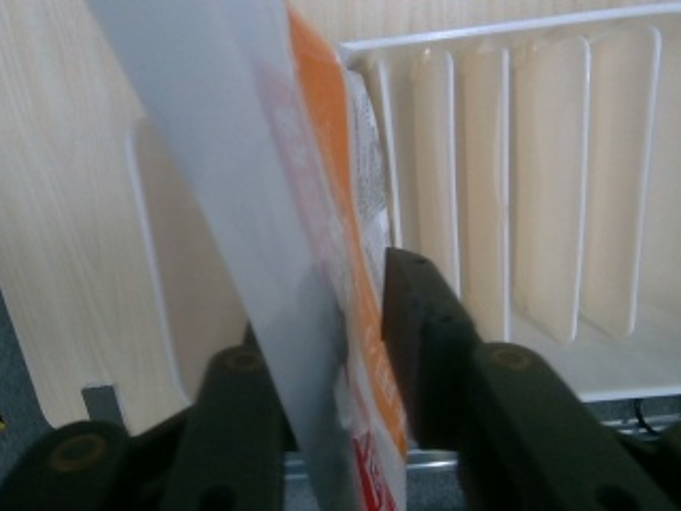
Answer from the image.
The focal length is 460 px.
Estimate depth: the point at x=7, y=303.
257mm
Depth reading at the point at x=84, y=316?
263mm
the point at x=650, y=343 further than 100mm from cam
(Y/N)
Y
